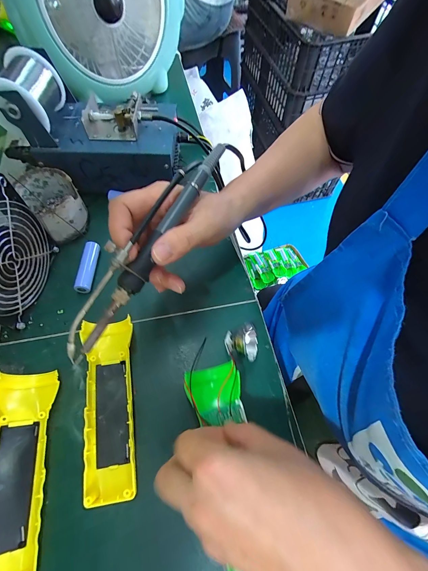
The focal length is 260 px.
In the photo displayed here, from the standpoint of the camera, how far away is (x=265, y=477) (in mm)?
135

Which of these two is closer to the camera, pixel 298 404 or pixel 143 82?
pixel 298 404

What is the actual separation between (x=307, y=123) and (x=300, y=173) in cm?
7.1

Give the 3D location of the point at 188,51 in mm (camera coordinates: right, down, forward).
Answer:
(-111, -968, 1125)

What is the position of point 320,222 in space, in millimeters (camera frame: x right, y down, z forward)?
(474, -273, 1200)

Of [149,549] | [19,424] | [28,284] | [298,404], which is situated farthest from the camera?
[298,404]

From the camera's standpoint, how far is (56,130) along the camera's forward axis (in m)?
0.329

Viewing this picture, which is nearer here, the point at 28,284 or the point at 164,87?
the point at 28,284

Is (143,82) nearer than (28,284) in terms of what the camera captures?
No

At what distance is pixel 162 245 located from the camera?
19.4 centimetres

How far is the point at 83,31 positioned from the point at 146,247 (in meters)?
0.513

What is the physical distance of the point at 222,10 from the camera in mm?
1177

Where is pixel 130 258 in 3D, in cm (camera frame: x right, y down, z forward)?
(-6.4, -1.9, 19.5)

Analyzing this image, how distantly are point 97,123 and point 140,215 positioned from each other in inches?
8.89

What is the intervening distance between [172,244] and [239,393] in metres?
0.147

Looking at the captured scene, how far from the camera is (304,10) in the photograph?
827 millimetres

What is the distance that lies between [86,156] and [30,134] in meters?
0.066

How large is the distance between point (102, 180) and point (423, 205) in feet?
1.176

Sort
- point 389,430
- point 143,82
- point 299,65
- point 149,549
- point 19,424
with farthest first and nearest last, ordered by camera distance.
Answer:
point 299,65
point 143,82
point 19,424
point 149,549
point 389,430

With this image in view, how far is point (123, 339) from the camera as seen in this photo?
0.260 meters

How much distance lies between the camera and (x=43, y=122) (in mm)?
301

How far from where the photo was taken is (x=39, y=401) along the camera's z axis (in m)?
0.240

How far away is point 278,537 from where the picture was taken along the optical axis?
118 mm
